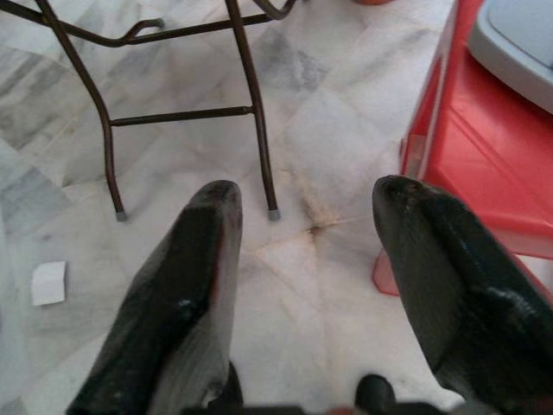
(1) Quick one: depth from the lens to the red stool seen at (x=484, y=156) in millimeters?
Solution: The red stool seen at (x=484, y=156) sits about 253 mm away.
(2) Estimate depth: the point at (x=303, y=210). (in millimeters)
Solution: The depth is 760 mm.
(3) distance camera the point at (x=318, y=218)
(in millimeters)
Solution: The camera is 746 mm from the point at (x=318, y=218).
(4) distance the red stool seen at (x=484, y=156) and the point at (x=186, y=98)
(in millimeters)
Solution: 837 mm or so.
